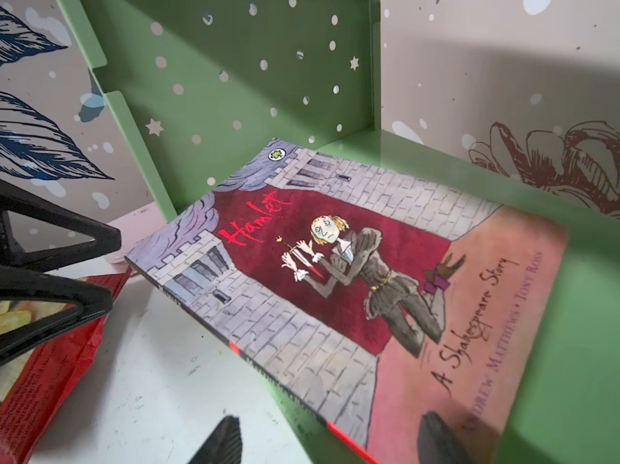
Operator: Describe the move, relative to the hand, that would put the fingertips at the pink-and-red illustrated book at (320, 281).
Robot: 0.5 cm left, 0.4 cm up, 6.9 cm forward.
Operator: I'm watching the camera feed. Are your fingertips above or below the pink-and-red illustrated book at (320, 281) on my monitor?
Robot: Below.
